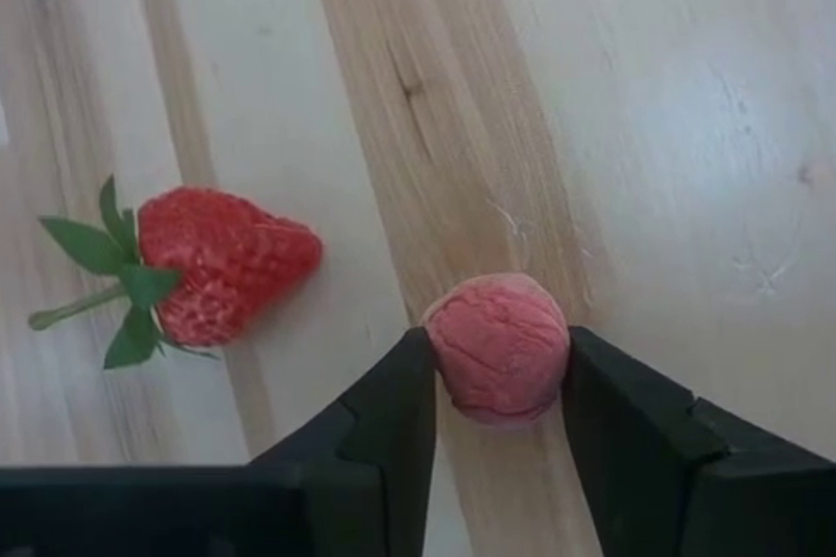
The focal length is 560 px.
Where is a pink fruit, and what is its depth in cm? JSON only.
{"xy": [496, 345], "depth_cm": 9.6}
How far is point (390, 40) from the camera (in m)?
0.121
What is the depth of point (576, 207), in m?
0.113
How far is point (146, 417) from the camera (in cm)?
12.7
